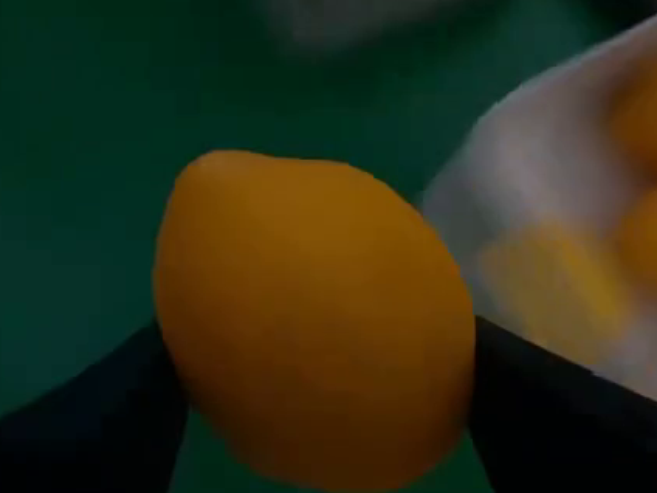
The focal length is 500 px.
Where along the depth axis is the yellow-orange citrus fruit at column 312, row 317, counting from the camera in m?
~0.077 meters.
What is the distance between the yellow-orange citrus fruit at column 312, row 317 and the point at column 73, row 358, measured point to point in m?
~0.162 meters.
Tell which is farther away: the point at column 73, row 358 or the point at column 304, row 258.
The point at column 73, row 358.
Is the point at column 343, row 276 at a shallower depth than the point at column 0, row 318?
Yep.
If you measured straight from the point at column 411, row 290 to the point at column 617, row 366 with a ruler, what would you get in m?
~0.121 meters.
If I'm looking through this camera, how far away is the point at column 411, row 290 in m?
~0.084 meters.
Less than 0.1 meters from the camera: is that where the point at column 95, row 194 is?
Nope.
